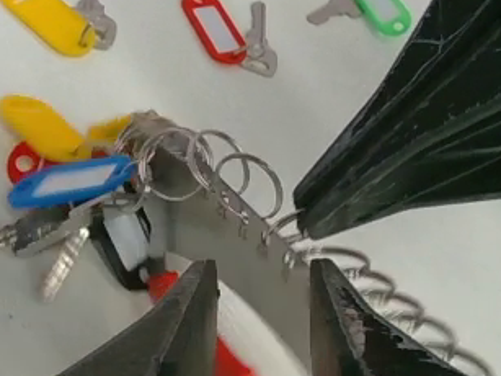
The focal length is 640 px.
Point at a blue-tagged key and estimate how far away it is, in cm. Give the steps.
Pixel: (82, 182)
Endpoints: (9, 194), (134, 172)
Apparent size = √((134 − 9)² + (194 − 172)²) = 127 px
Actual size ≈ 4.3 cm
Depth = focal length × actual size ÷ apparent size = 640 × 4.3 ÷ 127 = 21.7 cm
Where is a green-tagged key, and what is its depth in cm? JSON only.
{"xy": [385, 12], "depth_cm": 39.3}
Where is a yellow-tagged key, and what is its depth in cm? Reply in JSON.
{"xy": [26, 116], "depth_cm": 24.7}
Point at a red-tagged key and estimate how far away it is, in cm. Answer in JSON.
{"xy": [216, 28], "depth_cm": 32.9}
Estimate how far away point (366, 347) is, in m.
0.092
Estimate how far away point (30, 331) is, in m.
0.218
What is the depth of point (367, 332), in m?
0.098
